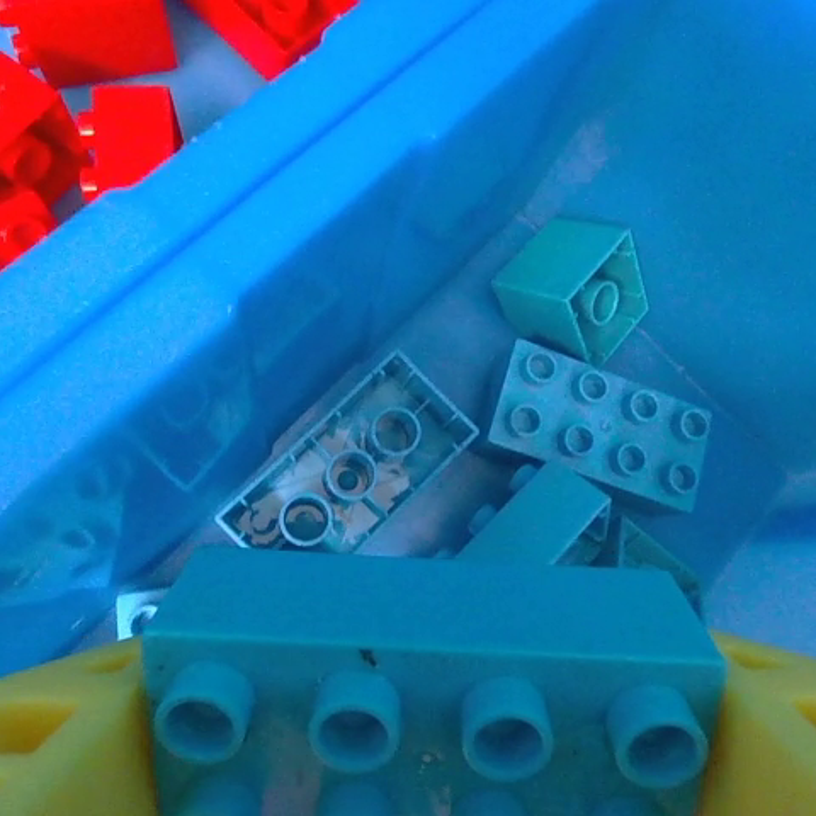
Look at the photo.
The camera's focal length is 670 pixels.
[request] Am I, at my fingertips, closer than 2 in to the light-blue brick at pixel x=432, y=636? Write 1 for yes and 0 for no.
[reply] 1
